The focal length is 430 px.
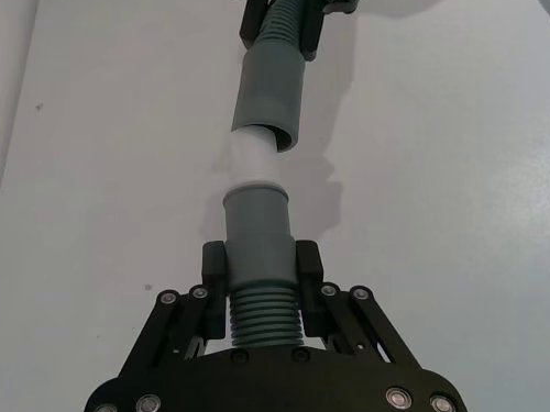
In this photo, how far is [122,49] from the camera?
1.592 feet

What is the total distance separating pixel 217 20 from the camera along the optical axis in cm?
46.0

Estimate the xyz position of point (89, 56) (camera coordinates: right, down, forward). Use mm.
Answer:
(-220, -178, 497)

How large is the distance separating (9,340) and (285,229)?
1.004 ft

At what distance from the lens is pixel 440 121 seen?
12.92 inches

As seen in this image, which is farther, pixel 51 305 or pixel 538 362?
pixel 51 305

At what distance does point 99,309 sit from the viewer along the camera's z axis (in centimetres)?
33.3

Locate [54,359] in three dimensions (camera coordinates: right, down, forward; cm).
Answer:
(-17.1, 11.9, 32.2)

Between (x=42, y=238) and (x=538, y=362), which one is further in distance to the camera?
(x=42, y=238)

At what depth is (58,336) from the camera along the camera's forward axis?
13.05 inches

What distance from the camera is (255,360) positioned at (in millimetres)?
113

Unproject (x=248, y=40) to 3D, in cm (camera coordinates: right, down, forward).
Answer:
(-1.3, -7.8, 20.2)

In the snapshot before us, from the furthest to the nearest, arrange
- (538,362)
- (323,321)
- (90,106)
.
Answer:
(90,106)
(538,362)
(323,321)

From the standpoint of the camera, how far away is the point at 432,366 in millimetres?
254

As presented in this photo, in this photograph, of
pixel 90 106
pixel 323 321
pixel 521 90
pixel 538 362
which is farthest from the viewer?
pixel 90 106

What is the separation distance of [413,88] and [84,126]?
32.6cm

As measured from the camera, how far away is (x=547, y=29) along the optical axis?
33.9cm

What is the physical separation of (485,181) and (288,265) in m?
0.201

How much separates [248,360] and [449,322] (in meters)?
0.188

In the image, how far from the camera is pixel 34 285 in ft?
1.195

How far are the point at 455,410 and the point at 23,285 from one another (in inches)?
14.78

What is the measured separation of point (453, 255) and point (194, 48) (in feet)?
1.074
